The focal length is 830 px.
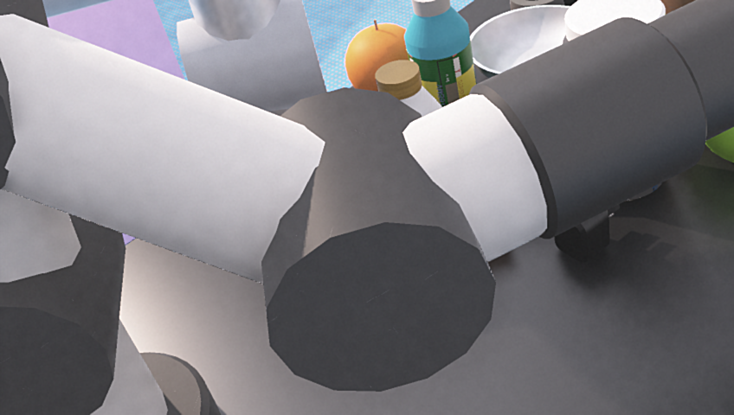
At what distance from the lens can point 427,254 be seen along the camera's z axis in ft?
0.993

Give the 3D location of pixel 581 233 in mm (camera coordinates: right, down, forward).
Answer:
(138, 16, 534)

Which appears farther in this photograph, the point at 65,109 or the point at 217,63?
the point at 217,63

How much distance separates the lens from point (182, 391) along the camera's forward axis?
1.623 ft

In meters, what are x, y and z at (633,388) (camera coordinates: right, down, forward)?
(0.151, 0.103, 0.473)

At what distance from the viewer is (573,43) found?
0.357 metres

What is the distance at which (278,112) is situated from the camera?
60.1 centimetres

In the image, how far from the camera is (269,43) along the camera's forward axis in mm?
566

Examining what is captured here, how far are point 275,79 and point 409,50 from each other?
148 millimetres

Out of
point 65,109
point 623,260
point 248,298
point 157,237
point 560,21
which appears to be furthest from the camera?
point 560,21

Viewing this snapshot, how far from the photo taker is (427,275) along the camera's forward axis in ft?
1.014

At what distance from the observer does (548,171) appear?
0.329m

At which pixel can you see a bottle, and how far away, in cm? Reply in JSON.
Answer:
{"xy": [441, 50], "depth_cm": 66.1}

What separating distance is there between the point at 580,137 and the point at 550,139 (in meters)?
0.012

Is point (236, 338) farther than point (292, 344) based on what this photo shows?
Yes

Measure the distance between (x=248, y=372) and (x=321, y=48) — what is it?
242.2cm

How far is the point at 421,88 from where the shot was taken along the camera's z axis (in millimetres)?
564

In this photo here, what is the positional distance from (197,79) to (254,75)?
0.039 m
